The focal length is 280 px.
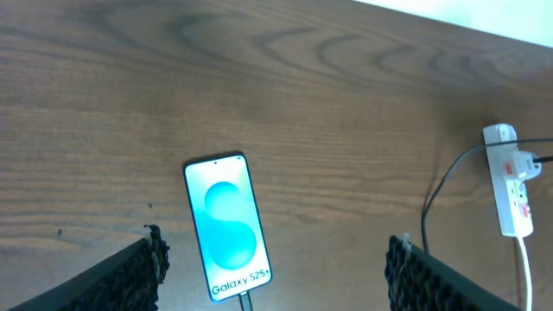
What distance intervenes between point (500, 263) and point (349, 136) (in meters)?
0.372

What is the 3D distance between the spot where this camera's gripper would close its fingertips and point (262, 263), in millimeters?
254

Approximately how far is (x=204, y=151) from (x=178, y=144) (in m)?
0.030

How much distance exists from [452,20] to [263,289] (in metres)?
0.594

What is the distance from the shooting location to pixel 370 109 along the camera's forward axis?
1.443ft

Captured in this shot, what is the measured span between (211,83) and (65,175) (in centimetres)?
18.5

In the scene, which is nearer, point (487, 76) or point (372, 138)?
point (372, 138)

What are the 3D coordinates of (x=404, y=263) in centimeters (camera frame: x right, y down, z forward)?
(4.0, 3.4, 8.9)

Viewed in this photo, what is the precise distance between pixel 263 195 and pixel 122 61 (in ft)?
0.740

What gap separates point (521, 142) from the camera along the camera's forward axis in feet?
1.885

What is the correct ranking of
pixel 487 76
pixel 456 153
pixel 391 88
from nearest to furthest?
1. pixel 391 88
2. pixel 456 153
3. pixel 487 76

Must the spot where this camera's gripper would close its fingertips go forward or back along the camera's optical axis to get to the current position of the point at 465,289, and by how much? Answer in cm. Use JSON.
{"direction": "back", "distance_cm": 3.0}

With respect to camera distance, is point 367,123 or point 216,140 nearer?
point 216,140

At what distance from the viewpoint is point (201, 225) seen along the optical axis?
1.027ft

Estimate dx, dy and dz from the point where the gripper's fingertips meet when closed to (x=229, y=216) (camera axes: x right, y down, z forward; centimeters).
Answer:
(-5.6, 3.6, 22.9)

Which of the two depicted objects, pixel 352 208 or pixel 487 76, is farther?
pixel 487 76

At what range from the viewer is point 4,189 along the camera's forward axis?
0.261 m

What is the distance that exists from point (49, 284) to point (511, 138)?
0.707 meters

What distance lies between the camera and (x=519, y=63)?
2.040ft

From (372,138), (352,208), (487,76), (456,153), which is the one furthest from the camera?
(487,76)

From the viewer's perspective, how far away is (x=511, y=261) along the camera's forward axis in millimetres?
506

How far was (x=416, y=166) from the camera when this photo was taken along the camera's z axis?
457 mm

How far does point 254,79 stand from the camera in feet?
1.225

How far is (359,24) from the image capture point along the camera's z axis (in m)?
0.460

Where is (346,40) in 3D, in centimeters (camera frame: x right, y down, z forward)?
(10.8, -18.3, 44.4)

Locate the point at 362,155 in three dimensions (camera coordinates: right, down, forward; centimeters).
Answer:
(12.5, 0.0, 42.0)

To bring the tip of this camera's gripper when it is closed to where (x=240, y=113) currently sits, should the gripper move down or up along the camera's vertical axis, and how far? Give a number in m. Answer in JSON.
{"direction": "up", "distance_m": 0.088}
